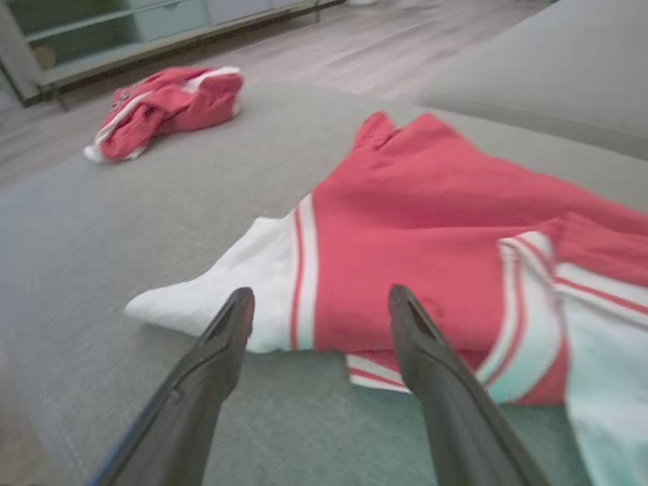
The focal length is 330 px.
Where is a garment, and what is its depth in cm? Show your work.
Position in the image: (181, 100)
Opposite edges: (148, 77), (170, 133)
Size in the image = √((170 − 148)² + (133 − 77)²) = 60 px
Physical size ≈ 7.0 cm
Depth = focal length × physical size ÷ size in the image = 330 × 7.0 ÷ 60 = 38.5 cm
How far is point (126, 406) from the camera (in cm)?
18.1
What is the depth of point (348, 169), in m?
0.212
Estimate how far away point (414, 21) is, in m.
2.351
